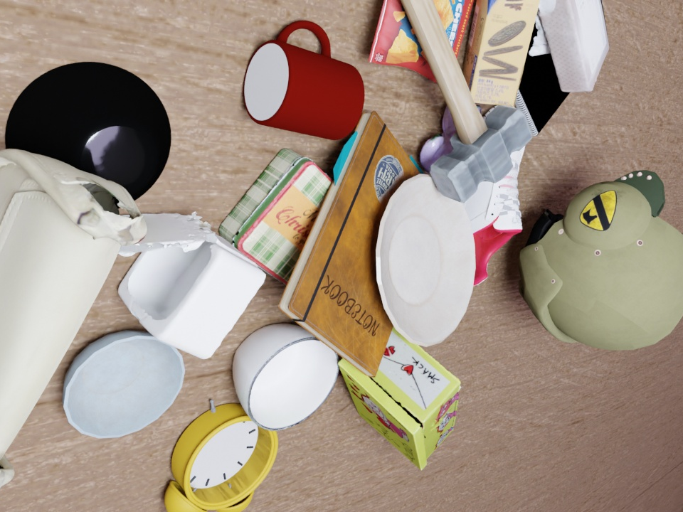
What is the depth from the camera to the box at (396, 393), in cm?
80.3
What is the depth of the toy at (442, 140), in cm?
77.4
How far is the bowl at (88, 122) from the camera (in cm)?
50.5
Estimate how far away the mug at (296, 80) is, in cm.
59.3
